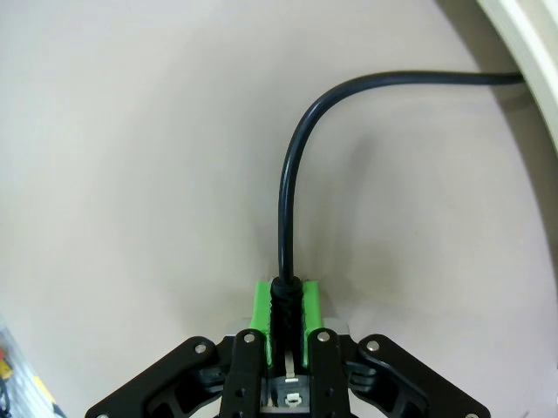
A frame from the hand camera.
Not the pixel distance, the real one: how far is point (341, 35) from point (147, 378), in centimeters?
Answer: Roughly 17.7cm.
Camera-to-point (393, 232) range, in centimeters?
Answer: Roughly 15.9cm.
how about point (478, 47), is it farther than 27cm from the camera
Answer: No.
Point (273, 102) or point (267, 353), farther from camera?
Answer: Point (273, 102).
